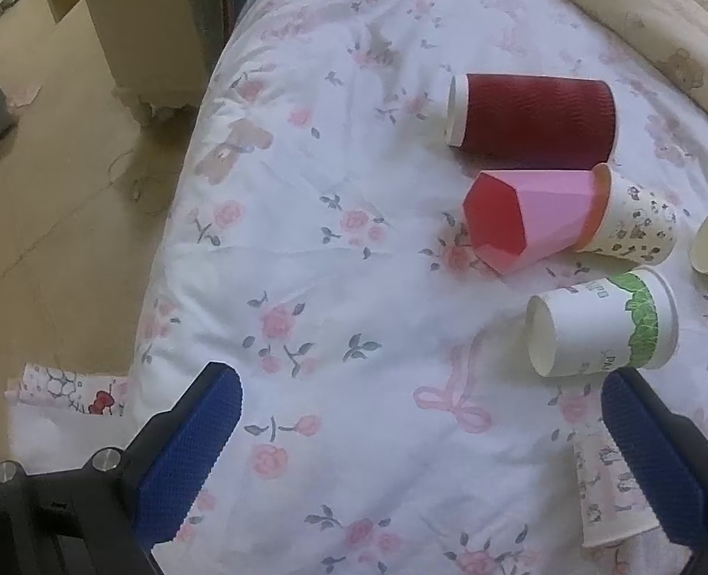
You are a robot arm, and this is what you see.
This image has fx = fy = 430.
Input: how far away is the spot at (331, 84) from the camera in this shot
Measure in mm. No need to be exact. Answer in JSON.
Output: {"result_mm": 341}
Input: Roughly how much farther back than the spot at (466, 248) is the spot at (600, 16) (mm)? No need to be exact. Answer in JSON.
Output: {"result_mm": 143}
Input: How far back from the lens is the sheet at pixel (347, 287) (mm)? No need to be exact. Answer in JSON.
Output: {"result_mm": 270}
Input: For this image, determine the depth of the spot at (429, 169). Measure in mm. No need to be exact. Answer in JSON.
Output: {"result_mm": 315}
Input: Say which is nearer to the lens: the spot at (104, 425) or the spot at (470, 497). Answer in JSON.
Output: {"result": "spot at (470, 497)"}
